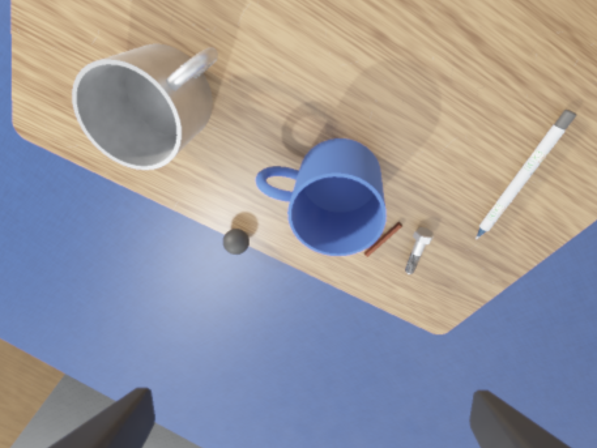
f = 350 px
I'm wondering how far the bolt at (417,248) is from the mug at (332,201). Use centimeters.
Approximately 11.0cm.

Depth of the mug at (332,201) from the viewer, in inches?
Approximately 15.0in.

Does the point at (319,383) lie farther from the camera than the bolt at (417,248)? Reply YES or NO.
YES.

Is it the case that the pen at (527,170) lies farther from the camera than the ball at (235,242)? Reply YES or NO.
NO.

